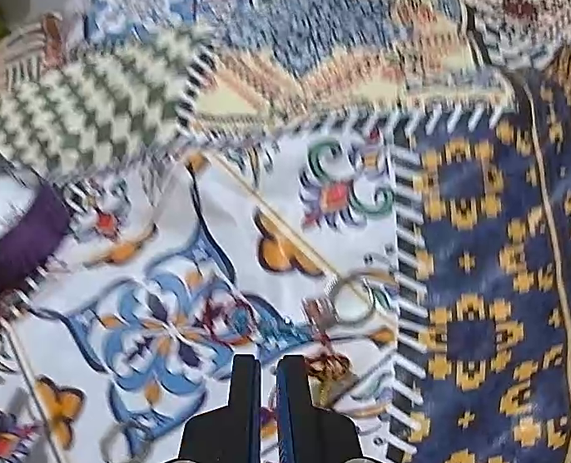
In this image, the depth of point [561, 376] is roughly 5.8 inches.
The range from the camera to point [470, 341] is 7.4 inches.
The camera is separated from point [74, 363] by 8.6 inches.
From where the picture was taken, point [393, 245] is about 8.5 inches away.
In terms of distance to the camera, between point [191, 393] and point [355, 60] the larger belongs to point [355, 60].
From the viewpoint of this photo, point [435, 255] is 8.3 inches away.
